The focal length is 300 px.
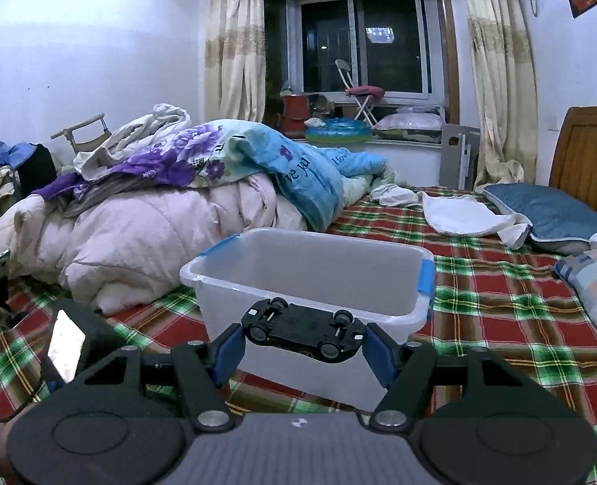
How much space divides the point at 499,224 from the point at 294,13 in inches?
112.19

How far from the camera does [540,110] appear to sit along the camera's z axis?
137.7 cm

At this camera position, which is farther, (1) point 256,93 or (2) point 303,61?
(2) point 303,61

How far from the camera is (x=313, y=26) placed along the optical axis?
2.441 metres

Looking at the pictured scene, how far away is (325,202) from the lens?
719mm

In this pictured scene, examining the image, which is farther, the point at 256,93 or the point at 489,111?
the point at 256,93

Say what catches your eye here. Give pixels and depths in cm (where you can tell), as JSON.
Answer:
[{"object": "black toy car", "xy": [304, 331], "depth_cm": 13.1}, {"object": "lit panel", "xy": [67, 343], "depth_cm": 16.1}, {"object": "white cloth", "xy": [462, 218], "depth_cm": 89.9}, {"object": "container", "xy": [308, 271], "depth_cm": 45.1}, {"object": "wooden headboard", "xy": [591, 157]}]

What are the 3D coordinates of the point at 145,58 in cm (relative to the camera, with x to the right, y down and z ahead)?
(-109.4, -133.4, 166.6)

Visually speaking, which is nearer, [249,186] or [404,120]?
[249,186]

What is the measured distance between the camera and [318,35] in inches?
97.05

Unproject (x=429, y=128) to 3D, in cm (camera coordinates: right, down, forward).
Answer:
(93.2, -83.5, 192.7)

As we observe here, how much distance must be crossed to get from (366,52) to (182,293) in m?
2.726

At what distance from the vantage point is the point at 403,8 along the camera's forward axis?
2038 mm

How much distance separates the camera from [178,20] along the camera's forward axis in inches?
72.02

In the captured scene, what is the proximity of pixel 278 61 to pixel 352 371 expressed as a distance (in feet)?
9.486

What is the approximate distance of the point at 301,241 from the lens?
1.456 feet

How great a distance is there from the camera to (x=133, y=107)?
1688 mm
